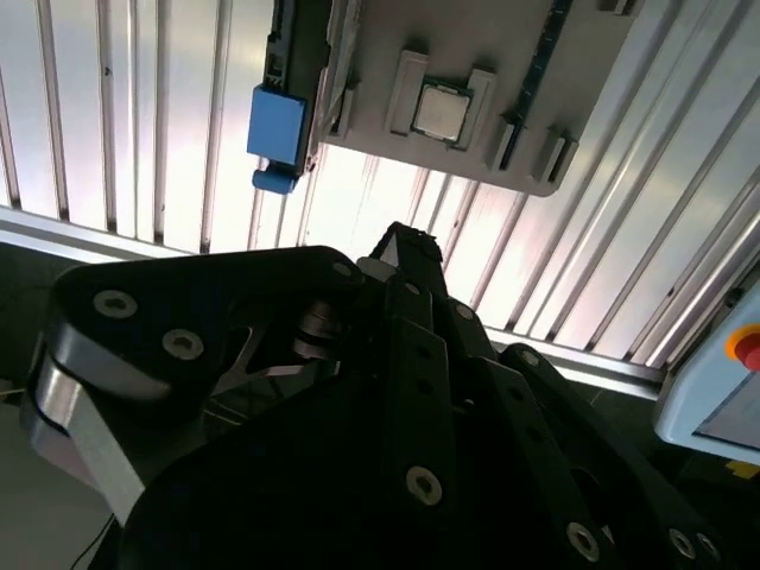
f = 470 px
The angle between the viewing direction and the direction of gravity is 32°.
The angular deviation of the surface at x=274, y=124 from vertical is 88°.
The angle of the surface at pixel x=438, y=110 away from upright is 79°.
